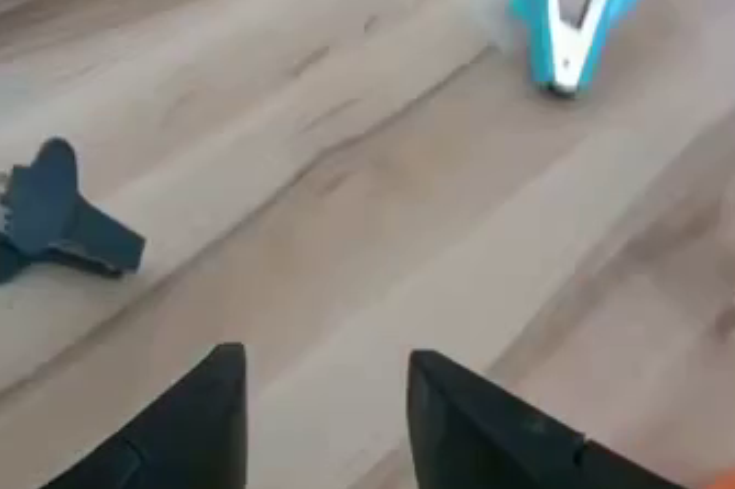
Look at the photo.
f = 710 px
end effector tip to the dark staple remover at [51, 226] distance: 12 centimetres
